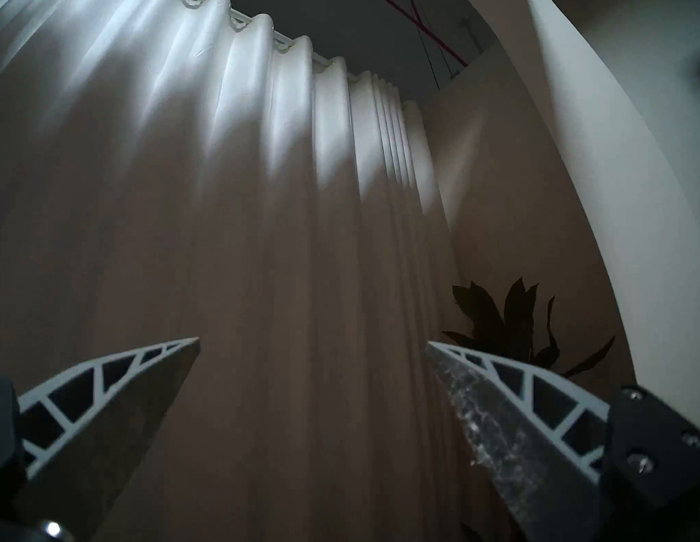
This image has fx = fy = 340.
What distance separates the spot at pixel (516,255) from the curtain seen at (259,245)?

~1078 mm

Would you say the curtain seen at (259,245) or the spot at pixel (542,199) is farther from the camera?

the spot at pixel (542,199)

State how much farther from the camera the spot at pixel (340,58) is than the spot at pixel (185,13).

~475 mm

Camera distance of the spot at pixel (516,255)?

~1437 mm

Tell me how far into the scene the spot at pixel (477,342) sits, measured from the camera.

~1158 mm

